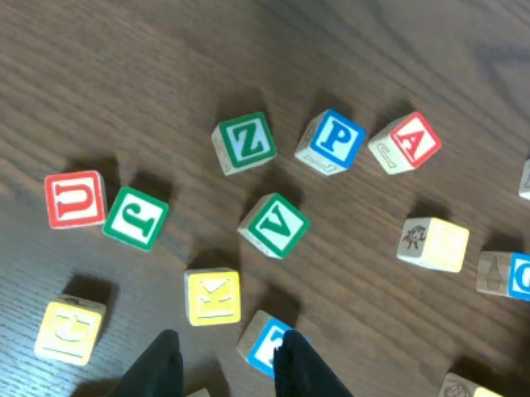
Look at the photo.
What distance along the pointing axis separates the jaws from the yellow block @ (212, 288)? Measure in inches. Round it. approx. 5 in
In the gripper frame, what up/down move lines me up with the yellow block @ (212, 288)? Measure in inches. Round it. down 3 in
